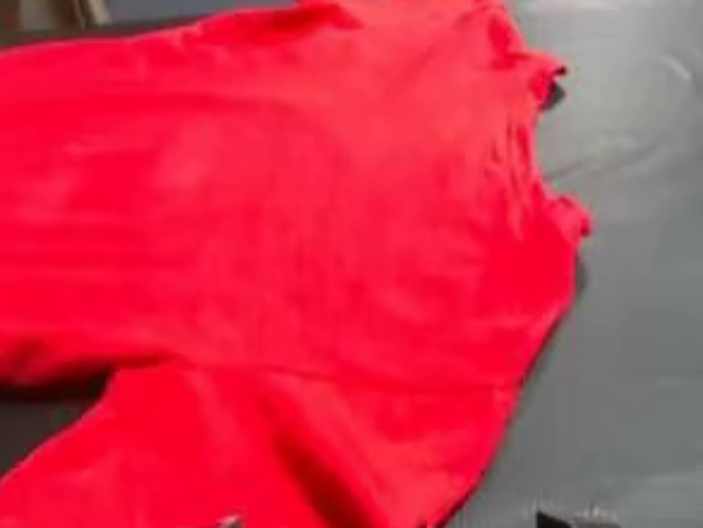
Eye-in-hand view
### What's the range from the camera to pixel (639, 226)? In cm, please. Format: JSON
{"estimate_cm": 37.0}

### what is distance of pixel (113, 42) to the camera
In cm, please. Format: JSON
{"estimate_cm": 63.2}

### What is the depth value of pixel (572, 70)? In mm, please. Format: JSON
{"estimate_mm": 512}

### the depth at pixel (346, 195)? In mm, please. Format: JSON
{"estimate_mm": 402}

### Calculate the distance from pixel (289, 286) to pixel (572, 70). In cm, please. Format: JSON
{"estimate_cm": 26.9}

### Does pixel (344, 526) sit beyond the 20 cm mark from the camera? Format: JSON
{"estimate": true}

